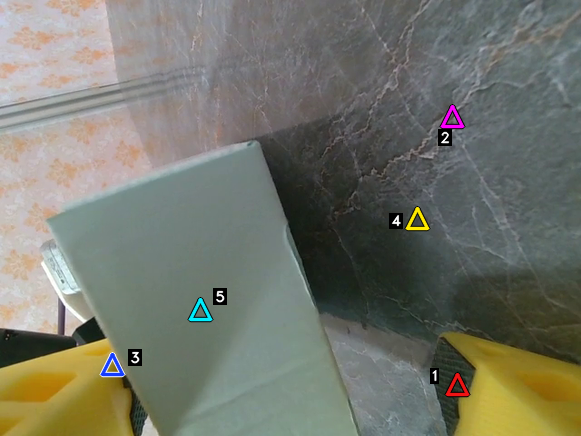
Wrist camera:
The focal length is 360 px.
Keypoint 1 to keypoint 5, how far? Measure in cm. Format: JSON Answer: {"estimate_cm": 6}
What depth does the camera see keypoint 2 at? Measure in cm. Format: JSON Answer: {"estimate_cm": 8}
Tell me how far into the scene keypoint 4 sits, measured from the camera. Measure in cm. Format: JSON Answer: {"estimate_cm": 10}
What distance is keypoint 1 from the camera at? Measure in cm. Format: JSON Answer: {"estimate_cm": 8}
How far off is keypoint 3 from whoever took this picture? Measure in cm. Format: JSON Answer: {"estimate_cm": 7}
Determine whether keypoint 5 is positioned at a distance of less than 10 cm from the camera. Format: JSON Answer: {"estimate": true}
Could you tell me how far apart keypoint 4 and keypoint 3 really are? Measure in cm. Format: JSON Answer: {"estimate_cm": 8}
